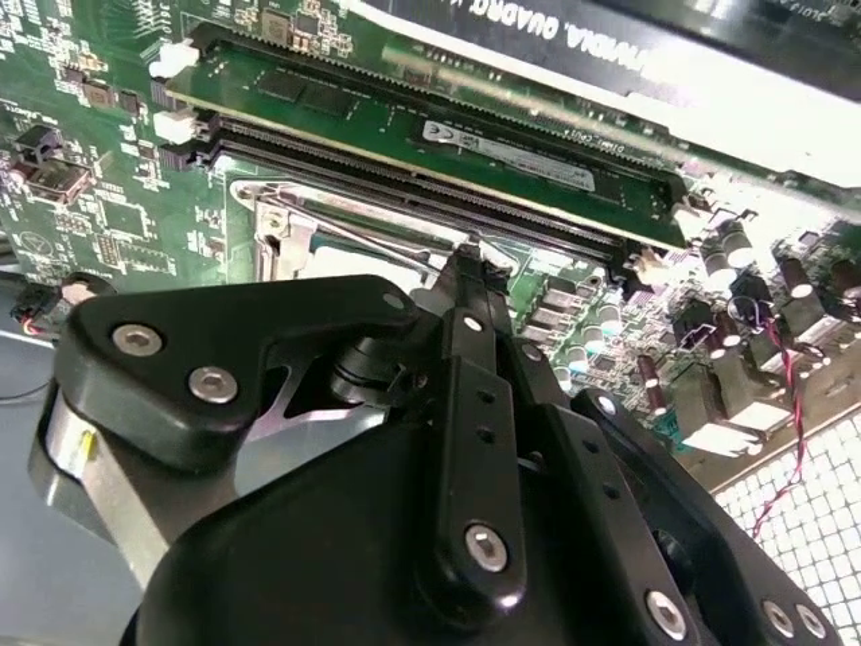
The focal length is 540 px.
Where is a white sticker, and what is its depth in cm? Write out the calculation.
Location: (437, 133)
Opposite edges: (424, 128), (593, 183)
Span in the image = √((593 − 424)² + (183 − 128)²) = 178 px
True span ≈ 4.7 cm
Distance from the camera = focal length × true span ÷ span in the image = 540 × 4.7 ÷ 178 = 14.3 cm
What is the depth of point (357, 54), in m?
0.142
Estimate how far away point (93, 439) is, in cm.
7.1
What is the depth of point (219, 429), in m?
0.068
